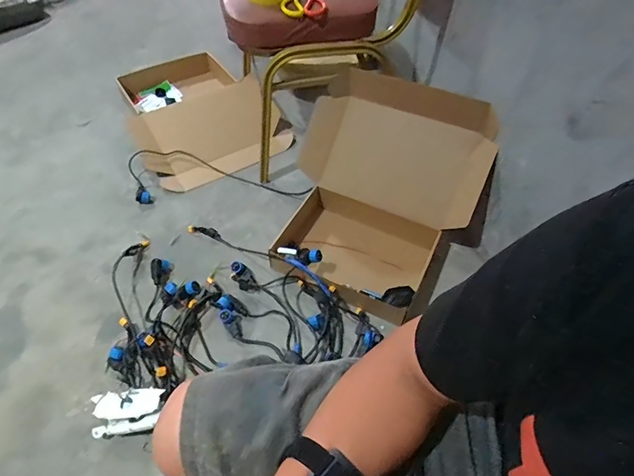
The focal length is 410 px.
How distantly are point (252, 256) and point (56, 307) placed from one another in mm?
466

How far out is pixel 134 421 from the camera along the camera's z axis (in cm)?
76.9

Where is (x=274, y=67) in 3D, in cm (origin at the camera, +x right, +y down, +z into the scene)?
(-10.6, -42.6, 102.2)

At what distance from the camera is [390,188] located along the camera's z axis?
4.248 ft

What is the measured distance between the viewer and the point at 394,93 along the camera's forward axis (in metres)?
1.024

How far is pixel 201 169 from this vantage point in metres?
1.266

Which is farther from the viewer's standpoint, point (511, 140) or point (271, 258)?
point (271, 258)

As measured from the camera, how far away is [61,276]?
1000 mm

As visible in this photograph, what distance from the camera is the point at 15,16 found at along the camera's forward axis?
1664 millimetres

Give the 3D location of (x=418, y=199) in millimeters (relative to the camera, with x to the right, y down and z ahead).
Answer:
(317, -119, 1274)

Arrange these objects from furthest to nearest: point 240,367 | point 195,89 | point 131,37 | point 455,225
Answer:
point 131,37, point 195,89, point 455,225, point 240,367

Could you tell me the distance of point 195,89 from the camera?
1.552 meters

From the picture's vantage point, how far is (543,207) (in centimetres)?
89.2

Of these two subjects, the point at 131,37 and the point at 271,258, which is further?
the point at 131,37

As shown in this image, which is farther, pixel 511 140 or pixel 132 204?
pixel 132 204

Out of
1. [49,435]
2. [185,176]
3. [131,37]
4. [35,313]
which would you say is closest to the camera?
[49,435]

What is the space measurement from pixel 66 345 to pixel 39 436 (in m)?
0.184

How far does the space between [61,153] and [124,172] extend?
245 millimetres

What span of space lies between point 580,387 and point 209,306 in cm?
79.2

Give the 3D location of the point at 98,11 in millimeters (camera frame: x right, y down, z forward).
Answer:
(-988, -1022, 1845)

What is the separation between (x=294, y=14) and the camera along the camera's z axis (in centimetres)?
92.5

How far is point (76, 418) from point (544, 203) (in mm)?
1059

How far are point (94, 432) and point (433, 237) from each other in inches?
33.86
